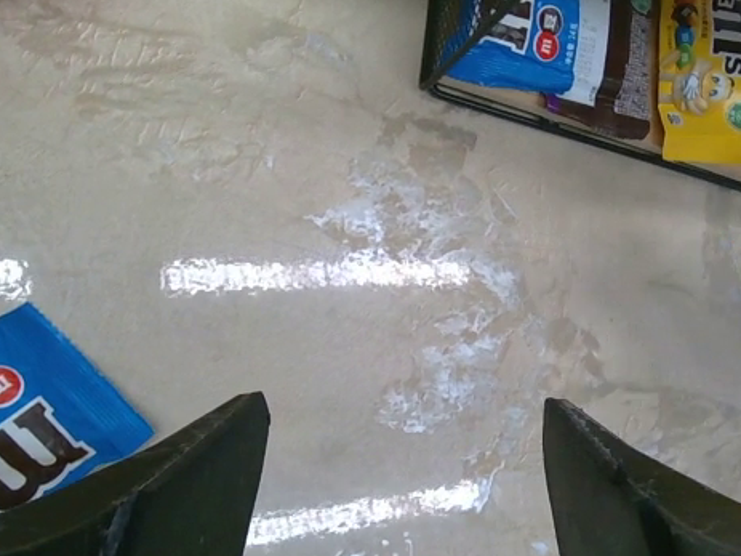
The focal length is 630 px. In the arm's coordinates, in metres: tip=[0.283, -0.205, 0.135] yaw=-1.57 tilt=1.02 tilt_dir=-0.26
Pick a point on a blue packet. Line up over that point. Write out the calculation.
Blue packet: pixel (20, 417)
Where the gripper would land: (297, 400)
Error right in the image ≈ -0.096 m
Error up in the image ≈ -0.005 m
Image right, in the arm's axes = (cos(yaw), sin(yaw)) = (cos(-1.57), sin(-1.57)) = (0.001, -1.000)
Image up, in the arm's axes = (-sin(yaw), cos(yaw)) = (1.000, 0.001)
Move = error right * image right + error up * image up = -0.096 * (0.001, -1.000) + (-0.005) * (1.000, 0.001) = (-0.005, 0.096) m
Target = tip + move = (0.283, -0.205) + (-0.005, 0.096) = (0.278, -0.109) m
Length of the move = sqrt((-0.005)^2 + 0.096^2) = 0.096 m
Lined up before moving (within 0.02 m)? 0.096 >= 0.02, so no
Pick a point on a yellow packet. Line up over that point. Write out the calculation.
Yellow packet: pixel (706, 64)
Where the gripper would land: (297, 400)
Error right in the image ≈ 0.205 m
Error up in the image ≈ 0.177 m
Image right, in the arm's axes = (cos(yaw), sin(yaw)) = (cos(-1.57), sin(-1.57)) = (0.001, -1.000)
Image up, in the arm's axes = (-sin(yaw), cos(yaw)) = (1.000, 0.001)
Move = error right * image right + error up * image up = 0.205 * (0.001, -1.000) + 0.177 * (1.000, 0.001) = (0.177, -0.205) m
Target = tip + move = (0.283, -0.205) + (0.177, -0.205) = (0.460, -0.410) m
Length of the move = sqrt(0.177^2 + (-0.205)^2) = 0.271 m
Lined up before moving (within 0.02 m)? 0.271 >= 0.02, so no
